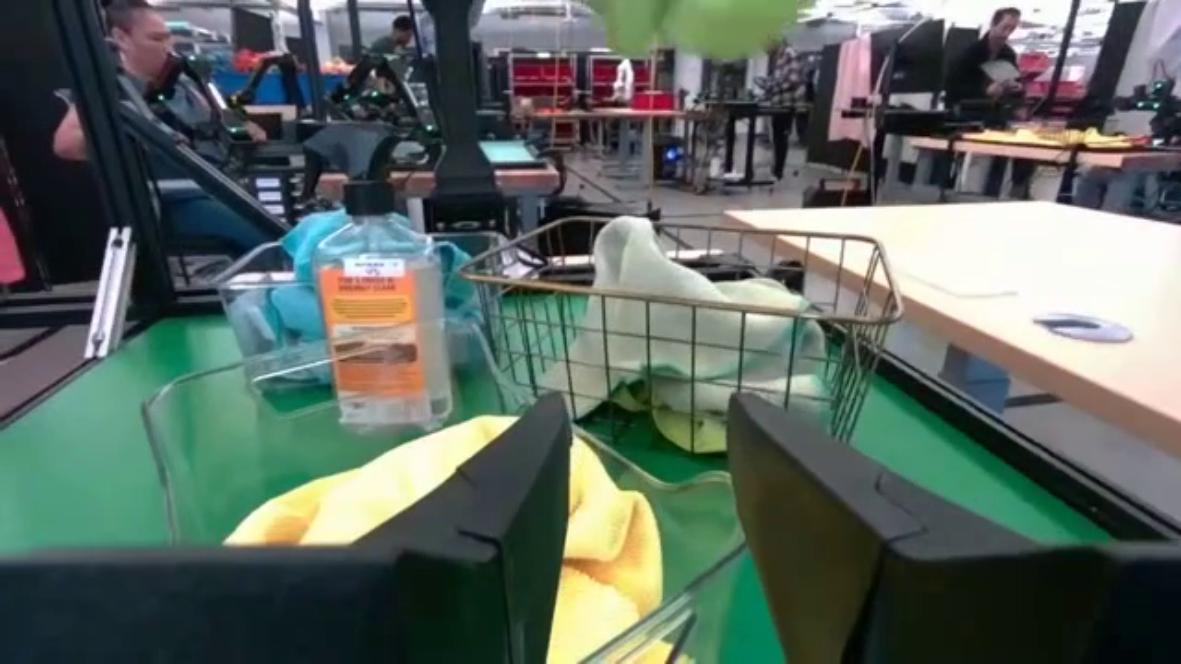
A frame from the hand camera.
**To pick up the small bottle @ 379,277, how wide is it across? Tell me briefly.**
Approximately 8.1 centimeters.

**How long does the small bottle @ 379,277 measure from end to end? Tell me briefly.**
17.7 centimeters, roughly.

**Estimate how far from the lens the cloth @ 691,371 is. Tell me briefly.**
The cloth @ 691,371 sits about 37.8 centimeters away.

